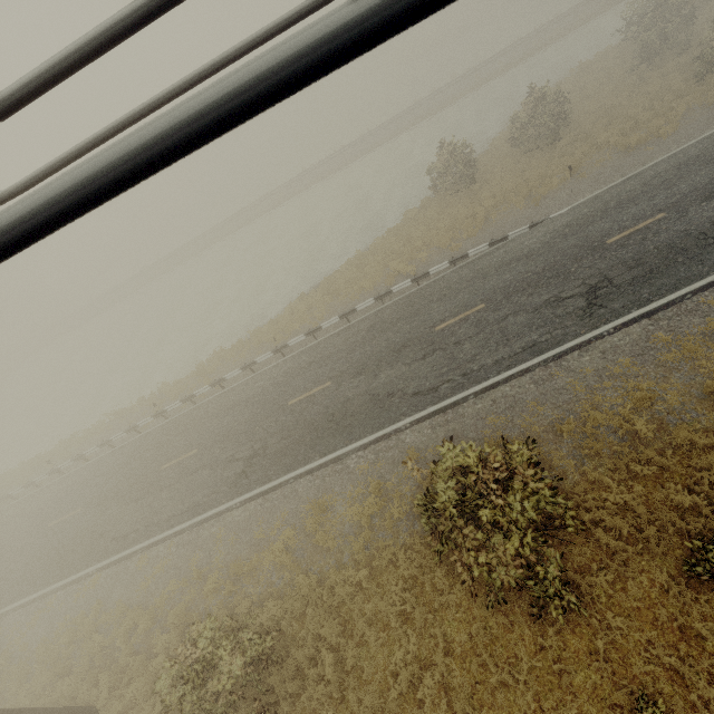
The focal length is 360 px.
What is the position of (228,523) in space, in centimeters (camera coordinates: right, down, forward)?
(-497, 643, 1377)

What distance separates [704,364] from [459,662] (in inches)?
397

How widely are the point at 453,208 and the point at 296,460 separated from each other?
1731cm

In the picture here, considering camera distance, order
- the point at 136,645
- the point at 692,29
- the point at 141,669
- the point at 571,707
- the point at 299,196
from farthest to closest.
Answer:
the point at 299,196 → the point at 692,29 → the point at 136,645 → the point at 141,669 → the point at 571,707

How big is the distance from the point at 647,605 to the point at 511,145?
80.5ft

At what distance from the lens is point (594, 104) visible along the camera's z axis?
2211 centimetres

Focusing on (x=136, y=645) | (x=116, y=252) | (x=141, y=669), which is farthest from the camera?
(x=116, y=252)

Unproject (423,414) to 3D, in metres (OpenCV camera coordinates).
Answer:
(2.39, 2.06, 12.83)

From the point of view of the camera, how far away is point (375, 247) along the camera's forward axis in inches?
897

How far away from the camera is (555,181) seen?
1855cm

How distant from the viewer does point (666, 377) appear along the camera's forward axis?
1011cm

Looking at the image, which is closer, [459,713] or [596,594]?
[459,713]

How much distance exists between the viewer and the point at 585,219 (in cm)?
1563

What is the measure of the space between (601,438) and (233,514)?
1284cm

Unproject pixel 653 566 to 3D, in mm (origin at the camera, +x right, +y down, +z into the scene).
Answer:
(6534, 4614, 7875)

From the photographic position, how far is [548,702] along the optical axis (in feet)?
23.8

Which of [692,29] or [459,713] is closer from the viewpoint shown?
[459,713]

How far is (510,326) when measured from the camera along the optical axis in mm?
13555

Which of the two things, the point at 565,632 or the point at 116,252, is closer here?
the point at 565,632

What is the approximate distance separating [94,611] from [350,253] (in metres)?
22.7
